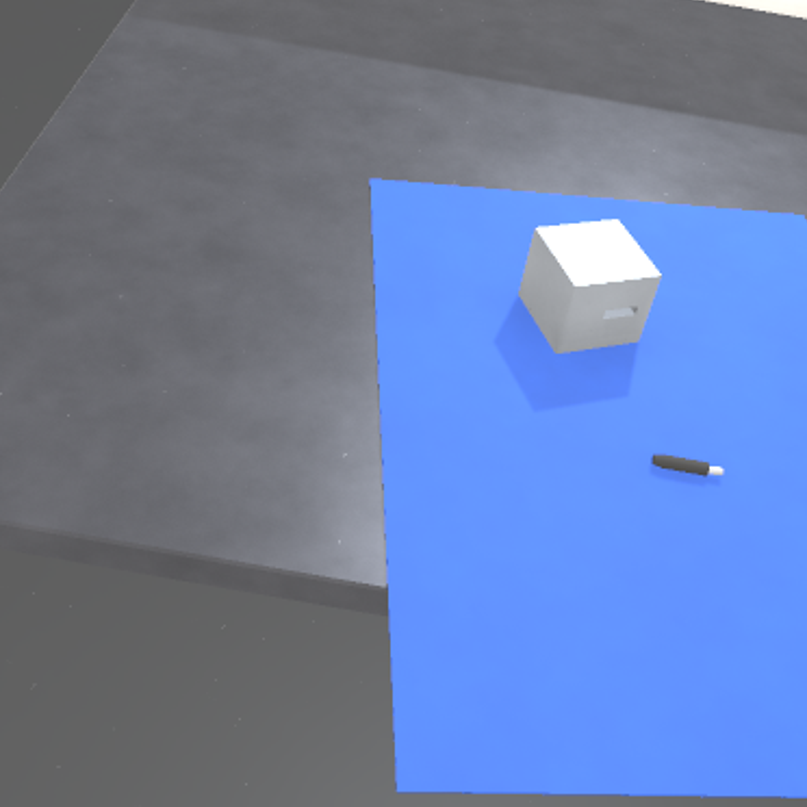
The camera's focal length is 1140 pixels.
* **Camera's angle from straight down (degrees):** 46 deg
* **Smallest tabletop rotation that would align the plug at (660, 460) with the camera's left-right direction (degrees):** 7 deg
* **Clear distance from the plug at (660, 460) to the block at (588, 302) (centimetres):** 11.8 cm
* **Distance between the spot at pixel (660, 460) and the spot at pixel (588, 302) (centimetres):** 13.3 cm
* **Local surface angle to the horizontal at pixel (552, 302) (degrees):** 90 deg
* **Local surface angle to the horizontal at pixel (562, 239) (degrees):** 0 deg
